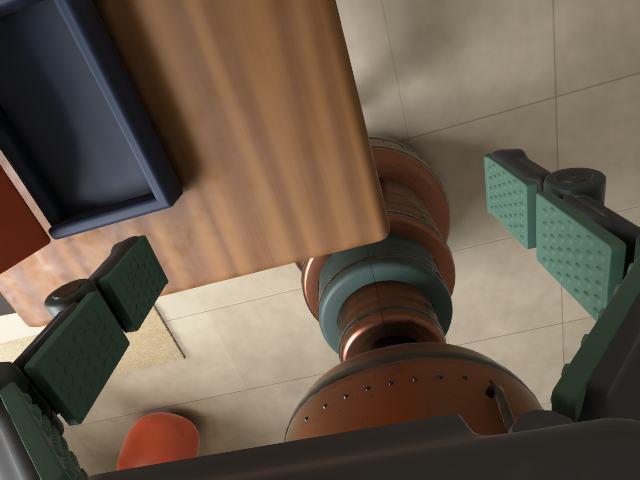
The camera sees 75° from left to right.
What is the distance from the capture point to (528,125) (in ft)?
4.232

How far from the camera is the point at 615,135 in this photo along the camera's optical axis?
1.302m

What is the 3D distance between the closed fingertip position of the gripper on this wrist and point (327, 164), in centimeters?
36.9

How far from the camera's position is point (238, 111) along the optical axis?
49.8 centimetres

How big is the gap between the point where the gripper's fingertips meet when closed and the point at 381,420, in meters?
0.363

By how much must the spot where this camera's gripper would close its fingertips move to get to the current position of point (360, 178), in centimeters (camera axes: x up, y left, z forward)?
(7.3, -5.5, 36.6)

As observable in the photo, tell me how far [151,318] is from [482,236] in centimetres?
129.7

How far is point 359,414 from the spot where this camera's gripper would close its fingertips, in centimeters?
37.7

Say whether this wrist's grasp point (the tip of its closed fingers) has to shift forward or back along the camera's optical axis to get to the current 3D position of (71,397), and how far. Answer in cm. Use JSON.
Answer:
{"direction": "back", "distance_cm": 5.4}

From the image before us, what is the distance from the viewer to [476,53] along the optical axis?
3.922ft

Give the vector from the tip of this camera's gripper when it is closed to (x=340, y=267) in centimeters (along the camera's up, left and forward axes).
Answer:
(-6.7, -4.7, 72.1)

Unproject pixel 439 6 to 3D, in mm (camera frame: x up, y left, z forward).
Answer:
(644, -330, 1141)

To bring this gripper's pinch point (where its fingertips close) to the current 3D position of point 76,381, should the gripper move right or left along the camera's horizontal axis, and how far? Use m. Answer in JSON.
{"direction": "left", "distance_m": 0.068}

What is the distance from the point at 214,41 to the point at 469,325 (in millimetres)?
1506

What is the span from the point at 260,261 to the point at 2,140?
0.338 metres

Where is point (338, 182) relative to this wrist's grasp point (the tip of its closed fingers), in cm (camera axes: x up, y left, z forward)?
(6.8, -2.6, 36.9)

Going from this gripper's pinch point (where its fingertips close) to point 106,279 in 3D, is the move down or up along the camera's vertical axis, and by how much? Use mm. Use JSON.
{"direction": "down", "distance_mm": 21}

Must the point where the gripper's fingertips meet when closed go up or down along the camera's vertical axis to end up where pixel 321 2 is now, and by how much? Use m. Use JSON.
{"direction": "up", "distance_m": 0.248}

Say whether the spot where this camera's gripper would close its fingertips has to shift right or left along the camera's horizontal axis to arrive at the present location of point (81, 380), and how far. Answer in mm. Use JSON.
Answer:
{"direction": "left", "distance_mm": 68}

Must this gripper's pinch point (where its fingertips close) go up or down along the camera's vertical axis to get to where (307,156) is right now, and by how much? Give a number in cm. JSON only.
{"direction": "up", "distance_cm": 9.8}
